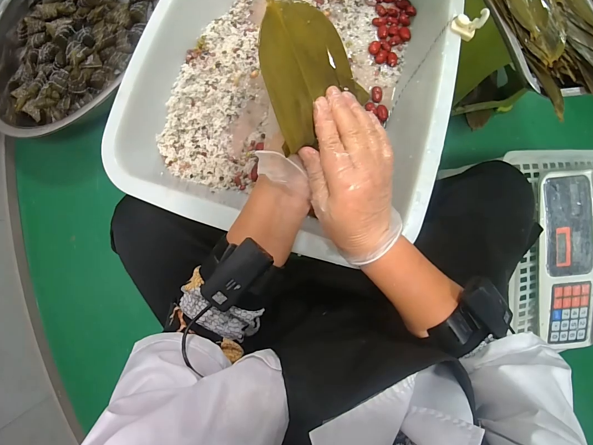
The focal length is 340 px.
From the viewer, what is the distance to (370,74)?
1.717ft

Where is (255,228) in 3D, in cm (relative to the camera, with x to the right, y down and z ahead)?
(-3.9, 0.6, 32.4)

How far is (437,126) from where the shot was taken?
1.221ft

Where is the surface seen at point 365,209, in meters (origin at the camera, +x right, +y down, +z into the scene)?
(0.060, -0.012, 0.296)

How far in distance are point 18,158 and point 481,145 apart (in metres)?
1.451

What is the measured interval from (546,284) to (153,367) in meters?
0.620

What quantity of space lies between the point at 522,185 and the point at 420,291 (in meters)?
0.263

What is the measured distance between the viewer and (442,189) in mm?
488

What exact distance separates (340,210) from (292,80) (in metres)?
0.119

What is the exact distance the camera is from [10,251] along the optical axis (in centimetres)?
81.6

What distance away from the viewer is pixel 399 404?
0.664 ft

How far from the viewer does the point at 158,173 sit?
46.4cm

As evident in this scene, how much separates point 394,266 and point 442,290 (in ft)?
0.194

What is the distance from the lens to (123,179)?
380 millimetres

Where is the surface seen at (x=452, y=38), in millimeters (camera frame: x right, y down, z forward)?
(207, -238, 366)

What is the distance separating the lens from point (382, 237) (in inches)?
12.47

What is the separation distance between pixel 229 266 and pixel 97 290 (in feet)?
2.786

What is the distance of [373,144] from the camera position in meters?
0.297
